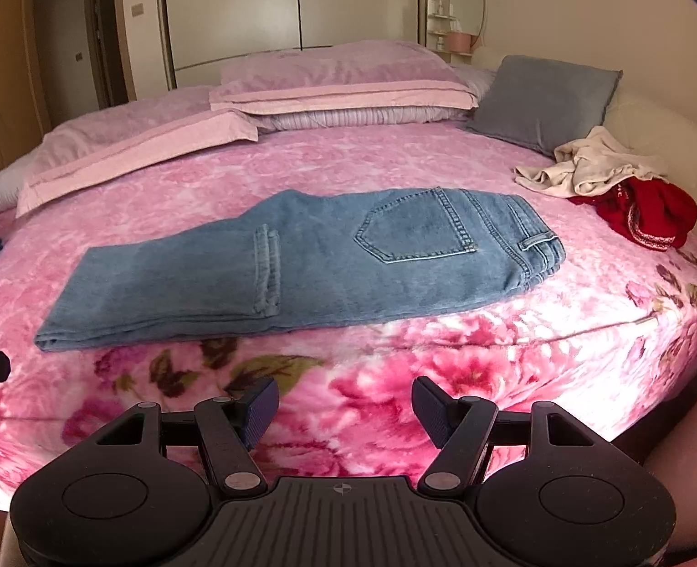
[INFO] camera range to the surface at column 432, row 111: 93.4 centimetres
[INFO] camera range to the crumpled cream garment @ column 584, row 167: 54.9 centimetres
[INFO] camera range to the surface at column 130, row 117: 74.0 centimetres
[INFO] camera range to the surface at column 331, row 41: 191.2 centimetres
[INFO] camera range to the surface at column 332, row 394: 26.0 centimetres
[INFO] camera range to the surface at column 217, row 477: 5.5 centimetres
